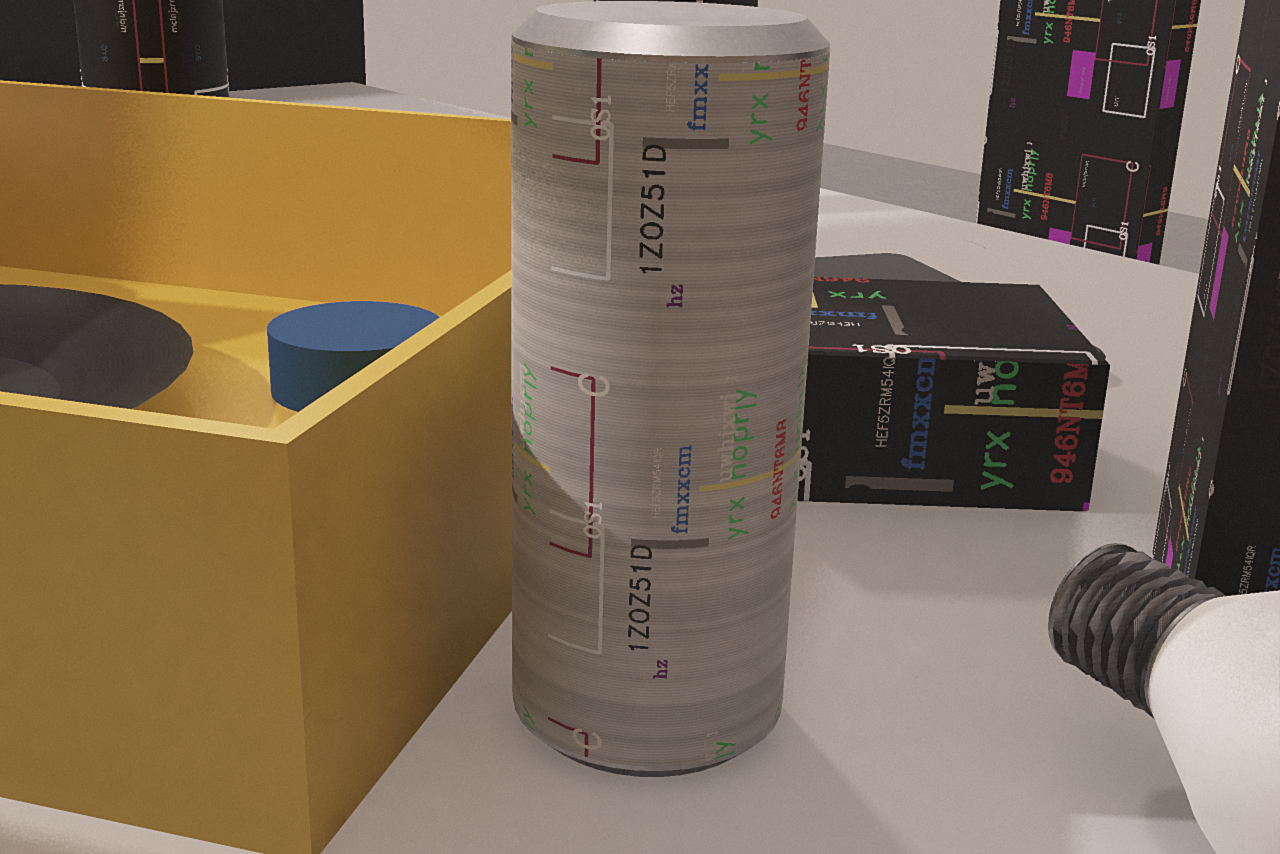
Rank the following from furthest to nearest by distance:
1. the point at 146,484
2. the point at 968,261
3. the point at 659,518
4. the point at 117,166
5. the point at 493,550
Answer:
the point at 968,261, the point at 117,166, the point at 493,550, the point at 659,518, the point at 146,484

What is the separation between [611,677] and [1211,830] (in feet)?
0.331

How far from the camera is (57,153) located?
21.87 inches

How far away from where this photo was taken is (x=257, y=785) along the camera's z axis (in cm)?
24.1

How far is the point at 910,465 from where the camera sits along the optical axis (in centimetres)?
38.6

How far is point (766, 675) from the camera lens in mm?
270

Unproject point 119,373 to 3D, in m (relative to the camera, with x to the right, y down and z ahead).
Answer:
(-0.152, -0.016, 0.429)

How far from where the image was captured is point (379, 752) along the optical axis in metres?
0.265

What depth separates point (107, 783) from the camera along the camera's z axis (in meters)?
0.250

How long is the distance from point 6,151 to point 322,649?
402 mm

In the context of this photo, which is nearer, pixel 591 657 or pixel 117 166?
pixel 591 657

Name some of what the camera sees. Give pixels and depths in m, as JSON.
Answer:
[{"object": "box", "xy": [948, 397], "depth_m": 0.379}]

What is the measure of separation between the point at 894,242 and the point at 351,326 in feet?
1.024

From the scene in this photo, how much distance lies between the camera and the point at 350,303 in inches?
18.54

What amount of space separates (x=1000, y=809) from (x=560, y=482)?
0.325 feet

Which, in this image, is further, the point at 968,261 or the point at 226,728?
the point at 968,261

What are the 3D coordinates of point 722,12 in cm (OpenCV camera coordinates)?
(1.4, -7.0, 24.6)

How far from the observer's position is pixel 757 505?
0.253m
